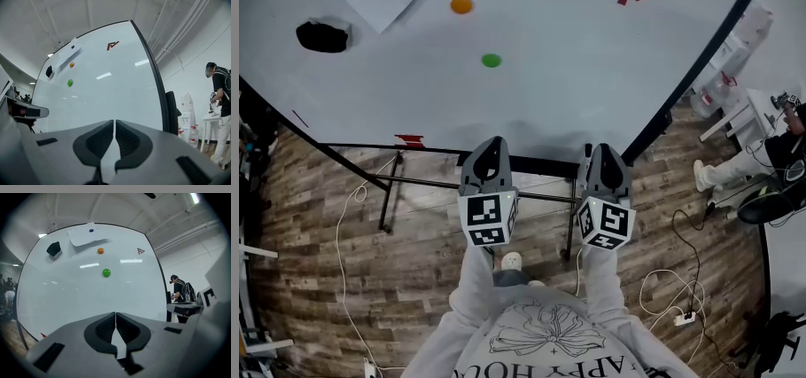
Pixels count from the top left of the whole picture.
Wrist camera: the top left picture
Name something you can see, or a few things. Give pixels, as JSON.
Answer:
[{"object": "person", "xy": [225, 107]}]

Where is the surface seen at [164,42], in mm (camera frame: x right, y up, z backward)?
(2017, 1987, -1769)

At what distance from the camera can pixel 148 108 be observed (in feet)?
0.510

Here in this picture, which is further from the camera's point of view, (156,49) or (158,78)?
(156,49)

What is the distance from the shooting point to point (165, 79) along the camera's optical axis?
2325 millimetres

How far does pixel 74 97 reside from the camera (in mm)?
227

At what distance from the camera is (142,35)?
0.234 meters

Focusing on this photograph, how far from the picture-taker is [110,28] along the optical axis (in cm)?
32.3

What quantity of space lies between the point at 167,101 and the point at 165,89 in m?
3.002

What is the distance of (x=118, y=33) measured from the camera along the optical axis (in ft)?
0.927

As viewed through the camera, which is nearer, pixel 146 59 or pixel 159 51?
pixel 146 59

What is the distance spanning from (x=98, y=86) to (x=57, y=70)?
402 millimetres

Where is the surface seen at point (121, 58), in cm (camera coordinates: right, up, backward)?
(2.5, 12.5, -22.0)

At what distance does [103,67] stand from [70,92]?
0.571 ft

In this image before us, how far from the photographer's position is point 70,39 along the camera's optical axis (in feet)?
6.343

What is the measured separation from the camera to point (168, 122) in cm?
12.9

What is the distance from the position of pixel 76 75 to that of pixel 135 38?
12.76 inches

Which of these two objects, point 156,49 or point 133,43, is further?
point 156,49
